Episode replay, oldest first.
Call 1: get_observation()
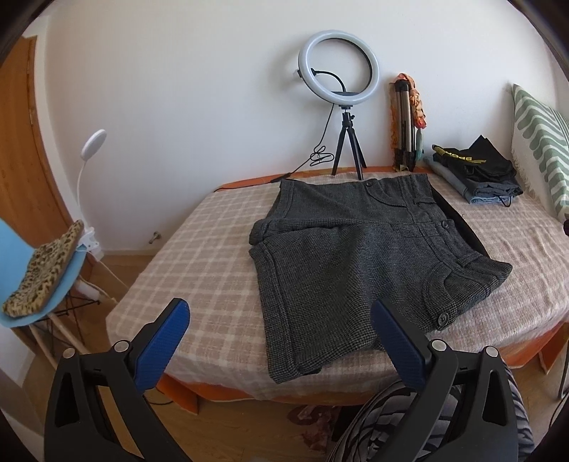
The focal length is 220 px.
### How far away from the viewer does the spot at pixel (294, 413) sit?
The depth is 434 mm.

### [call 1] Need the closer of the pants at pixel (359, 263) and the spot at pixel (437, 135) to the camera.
The pants at pixel (359, 263) are closer to the camera.

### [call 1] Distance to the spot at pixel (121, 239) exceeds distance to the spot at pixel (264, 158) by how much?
The gap is 423 mm.

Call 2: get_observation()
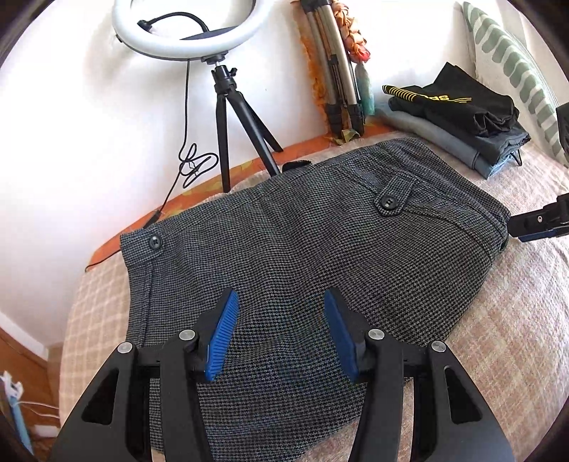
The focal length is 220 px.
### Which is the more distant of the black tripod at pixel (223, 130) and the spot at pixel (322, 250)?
It would be the black tripod at pixel (223, 130).

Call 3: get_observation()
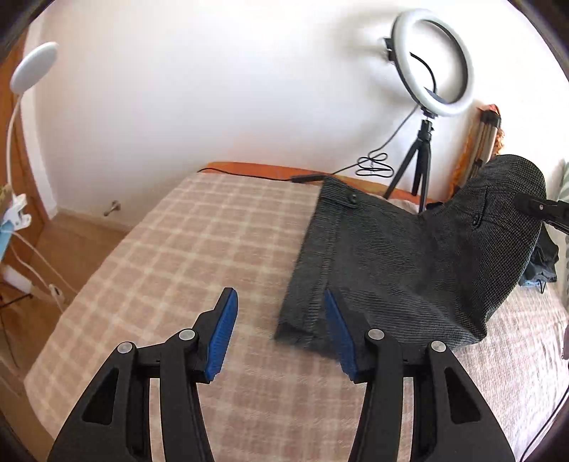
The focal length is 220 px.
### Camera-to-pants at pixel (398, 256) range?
Roughly 258 mm from the viewpoint.

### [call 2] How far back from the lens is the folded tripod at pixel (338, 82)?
Maybe 301 mm.

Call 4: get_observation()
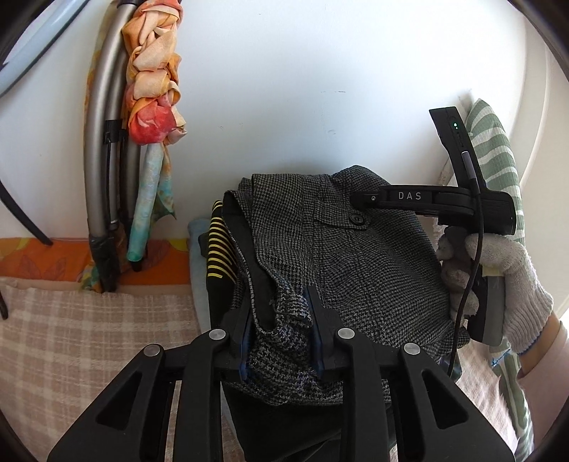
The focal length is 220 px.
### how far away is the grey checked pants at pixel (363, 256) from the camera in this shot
I'd estimate 166 mm.

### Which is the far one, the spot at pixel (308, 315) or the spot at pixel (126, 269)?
The spot at pixel (126, 269) is further away.

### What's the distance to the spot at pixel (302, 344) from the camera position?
85 mm.

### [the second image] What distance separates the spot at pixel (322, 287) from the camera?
Around 170 mm.

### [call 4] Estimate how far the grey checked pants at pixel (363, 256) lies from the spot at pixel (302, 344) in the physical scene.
About 103 mm, straight-line.

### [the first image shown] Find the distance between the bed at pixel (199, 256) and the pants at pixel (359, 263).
312 mm

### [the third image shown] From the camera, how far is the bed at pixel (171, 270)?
Somewhere near 241 mm.

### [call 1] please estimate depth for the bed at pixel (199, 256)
It's about 428 mm away.

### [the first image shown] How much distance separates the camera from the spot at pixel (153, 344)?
Close to 68 mm.

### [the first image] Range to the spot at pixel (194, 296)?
The depth is 334 mm.

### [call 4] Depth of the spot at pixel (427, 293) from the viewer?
It's roughly 139 mm from the lens.

